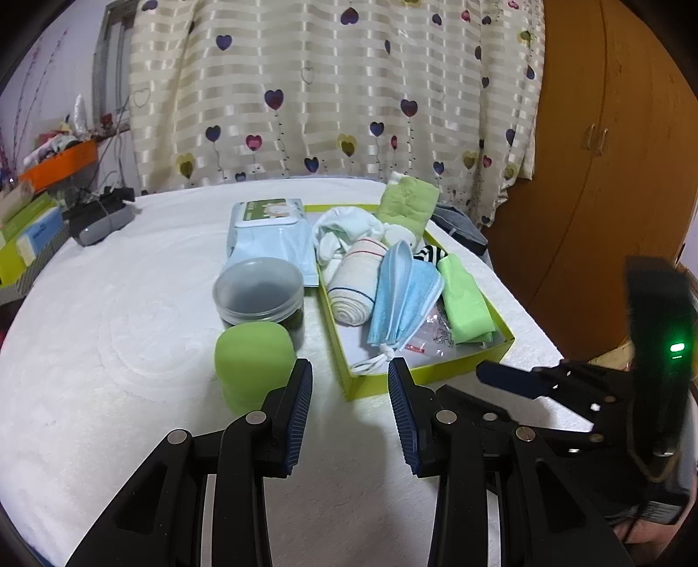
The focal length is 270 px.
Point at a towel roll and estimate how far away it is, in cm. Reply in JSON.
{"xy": [354, 280], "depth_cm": 22.0}
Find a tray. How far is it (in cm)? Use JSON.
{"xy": [357, 386], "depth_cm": 17.7}
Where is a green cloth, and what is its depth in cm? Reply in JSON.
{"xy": [408, 201], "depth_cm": 26.6}
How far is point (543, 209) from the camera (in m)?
0.759
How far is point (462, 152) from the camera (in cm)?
81.7
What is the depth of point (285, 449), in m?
0.070
